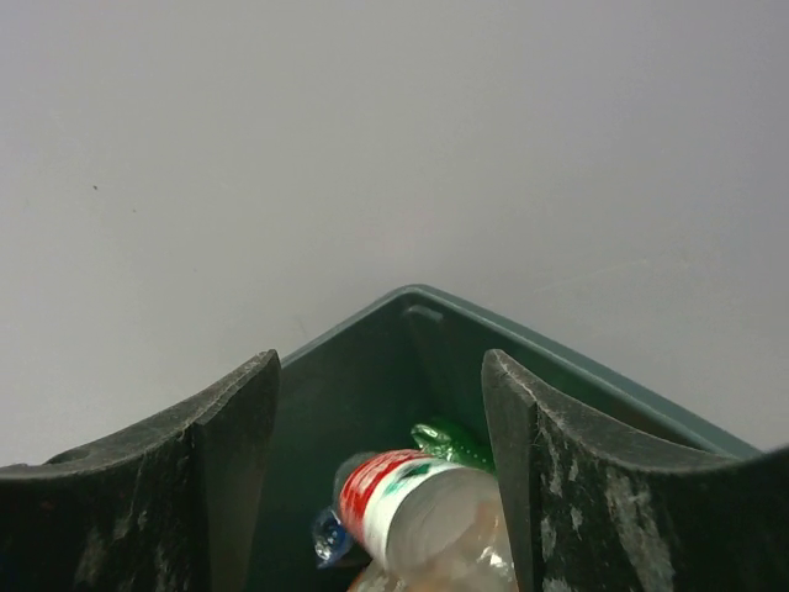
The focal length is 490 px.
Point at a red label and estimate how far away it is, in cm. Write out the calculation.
Location: (363, 481)
Edge pixels: (344, 524), (402, 450)
Size in pixels = √((402 − 344)² + (524 − 450)²) = 94 px
True size ≈ 5.7 cm
Distance from the camera = focal length × true size / size in pixels = 490 × 5.7 / 94 = 29.7 cm
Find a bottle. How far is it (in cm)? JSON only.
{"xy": [425, 514], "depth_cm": 24.9}
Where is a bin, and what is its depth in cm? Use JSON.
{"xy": [401, 363], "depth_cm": 38.2}
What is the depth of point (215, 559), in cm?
9.7
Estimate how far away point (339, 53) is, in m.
0.318
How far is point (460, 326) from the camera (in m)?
0.327
